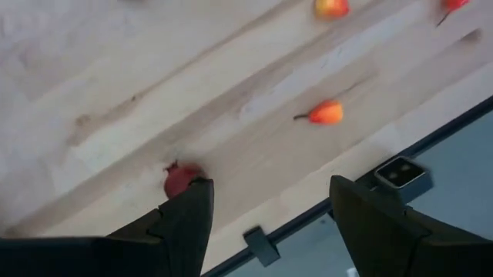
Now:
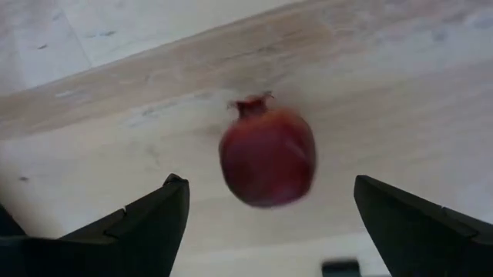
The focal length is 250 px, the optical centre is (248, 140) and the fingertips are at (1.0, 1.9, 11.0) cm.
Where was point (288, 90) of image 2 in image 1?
[186, 155]
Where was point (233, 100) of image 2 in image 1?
[164, 167]
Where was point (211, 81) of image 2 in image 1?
[153, 161]
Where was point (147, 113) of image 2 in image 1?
[127, 186]
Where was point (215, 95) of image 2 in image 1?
[156, 167]
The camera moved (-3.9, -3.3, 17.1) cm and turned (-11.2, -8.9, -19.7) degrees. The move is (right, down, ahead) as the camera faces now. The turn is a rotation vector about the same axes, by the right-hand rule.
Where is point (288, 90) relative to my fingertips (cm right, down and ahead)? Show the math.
Same point in image 1: (186, 155)
Lens distortion: small
With the camera's turn undone = (186, 155) rotated by (11.2, 8.9, 19.7) degrees = (232, 92)
Disparity in x = 232 - 288 = -56 px
Pixels from centre = 232 - 248 = -16 px
Depth = (focal length × move right - pixels from centre × move ahead) / disparity = (250 × (-3.9) - (-16) × 17.1) / (-56) = (-975 - (-273.6)) / (-56) = -701.4 / (-56) = 12.5 cm
Right of the camera = (x - centre x) × depth / focal length = (288 - 248) × 12.5 / 250 = 2.0 cm
Down from the camera = (y - centre y) × depth / focal length = (90 - 140) × 12.5 / 250 = -2.5 cm
From the fingertips = (right, down, depth) - fingertips = (2.0, -2.5, 12.5) - (1.0, 1.9, 11.0) = (1.0, -4.4, 1.5) cm
Would the fingertips close on that exact spot? no
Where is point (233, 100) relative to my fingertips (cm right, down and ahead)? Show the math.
Same point in image 1: (164, 167)
Lens distortion: small
With the camera's turn undone = (164, 167) rotated by (11.2, 8.9, 19.7) degrees = (209, 96)
Disparity in x = 209 - 233 = -24 px
Pixels from centre = 209 - 248 = -39 px
Depth = (focal length × move right - pixels from centre × move ahead) / disparity = (250 × (-3.9) - (-39) × 17.1) / (-24) = (-975 - (-666.9)) / (-24) = -308.1 / (-24) = 12.8 cm
Right of the camera = (x - centre x) × depth / focal length = (233 - 248) × 12.8 / 250 = -0.8 cm
Down from the camera = (y - centre y) × depth / focal length = (100 - 140) × 12.8 / 250 = -2.0 cm
From the fingertips = (right, down, depth) - fingertips = (-0.8, -2.0, 12.8) - (1.0, 1.9, 11.0) = (-1.8, -3.9, 1.8) cm
Would the fingertips close on that exact spot? no
